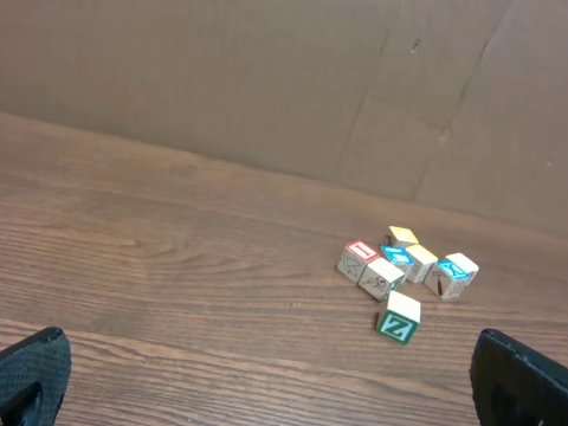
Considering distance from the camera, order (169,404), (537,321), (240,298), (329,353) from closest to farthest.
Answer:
(169,404) < (329,353) < (240,298) < (537,321)

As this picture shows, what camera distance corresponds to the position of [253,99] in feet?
1.892

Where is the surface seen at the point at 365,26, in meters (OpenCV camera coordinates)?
(0.111, -0.258, 0.536)

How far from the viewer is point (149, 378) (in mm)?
260

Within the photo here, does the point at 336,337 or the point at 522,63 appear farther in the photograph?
the point at 522,63

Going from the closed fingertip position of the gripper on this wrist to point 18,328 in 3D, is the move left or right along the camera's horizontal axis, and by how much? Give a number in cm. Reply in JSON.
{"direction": "left", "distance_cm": 18.4}

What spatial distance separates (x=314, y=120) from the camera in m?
0.596

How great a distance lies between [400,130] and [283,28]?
23.6cm

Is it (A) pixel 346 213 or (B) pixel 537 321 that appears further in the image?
(A) pixel 346 213

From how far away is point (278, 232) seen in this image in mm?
467

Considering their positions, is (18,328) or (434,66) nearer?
(18,328)

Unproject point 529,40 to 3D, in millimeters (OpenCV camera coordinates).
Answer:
(347, -244, 557)

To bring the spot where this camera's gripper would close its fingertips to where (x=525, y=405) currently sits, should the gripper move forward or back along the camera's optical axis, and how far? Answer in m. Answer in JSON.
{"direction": "back", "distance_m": 0.024}

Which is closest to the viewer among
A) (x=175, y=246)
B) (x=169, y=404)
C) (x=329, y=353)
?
(x=169, y=404)

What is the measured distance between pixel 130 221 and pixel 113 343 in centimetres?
16.1

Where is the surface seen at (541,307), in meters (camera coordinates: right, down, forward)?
(0.316, 0.116, 0.483)

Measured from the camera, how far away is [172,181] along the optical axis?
50.2 centimetres

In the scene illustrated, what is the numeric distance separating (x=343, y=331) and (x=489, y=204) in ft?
1.526

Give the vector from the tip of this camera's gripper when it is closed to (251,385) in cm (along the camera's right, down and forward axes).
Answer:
(-1.8, 9.2, 18.3)

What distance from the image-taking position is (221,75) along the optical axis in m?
0.557

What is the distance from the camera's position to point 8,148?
46.4 centimetres

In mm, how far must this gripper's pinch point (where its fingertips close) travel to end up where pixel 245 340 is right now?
230

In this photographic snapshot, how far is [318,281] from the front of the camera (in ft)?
1.335

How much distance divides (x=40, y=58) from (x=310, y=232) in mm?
459

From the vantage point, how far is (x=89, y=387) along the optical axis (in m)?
0.241

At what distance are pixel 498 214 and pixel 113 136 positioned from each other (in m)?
0.663

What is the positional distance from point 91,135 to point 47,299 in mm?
340
